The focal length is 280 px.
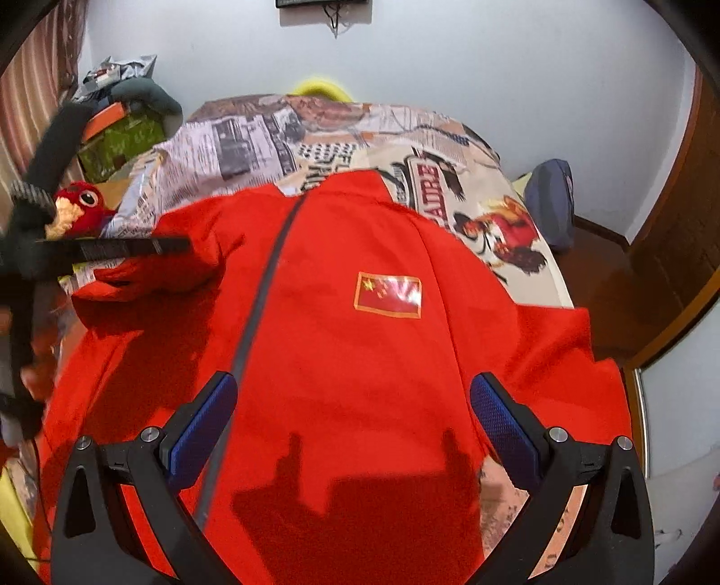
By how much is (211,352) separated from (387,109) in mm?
598

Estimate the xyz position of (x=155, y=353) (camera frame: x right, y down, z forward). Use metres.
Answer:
(-0.179, 0.052, 0.201)

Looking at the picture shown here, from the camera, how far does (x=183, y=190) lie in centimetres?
41.0

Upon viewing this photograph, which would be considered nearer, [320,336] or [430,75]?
[320,336]

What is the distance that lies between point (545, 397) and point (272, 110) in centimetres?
67.4

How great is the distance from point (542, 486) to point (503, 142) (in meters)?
1.450

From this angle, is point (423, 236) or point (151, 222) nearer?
point (423, 236)

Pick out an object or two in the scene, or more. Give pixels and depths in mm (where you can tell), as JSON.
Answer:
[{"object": "dark zipper", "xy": [259, 306], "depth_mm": 225}, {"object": "red plush toy", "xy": [83, 202]}, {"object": "red jacket", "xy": [342, 342], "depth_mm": 208}, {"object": "bed", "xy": [279, 135], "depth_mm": 465}, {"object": "dark blue bag", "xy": [551, 198], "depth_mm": 964}]

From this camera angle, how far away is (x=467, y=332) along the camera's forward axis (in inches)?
8.93

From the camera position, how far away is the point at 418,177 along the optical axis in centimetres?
38.5

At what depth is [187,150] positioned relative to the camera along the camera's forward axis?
15.50 inches

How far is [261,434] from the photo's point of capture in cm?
16.3

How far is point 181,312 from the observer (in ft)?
0.745

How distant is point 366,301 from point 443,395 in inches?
3.90

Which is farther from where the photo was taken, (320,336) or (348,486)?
(320,336)

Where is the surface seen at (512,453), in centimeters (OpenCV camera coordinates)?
(5.3, 5.2, 6.9)

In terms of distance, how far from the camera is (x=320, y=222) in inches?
10.83

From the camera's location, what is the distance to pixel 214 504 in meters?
0.124
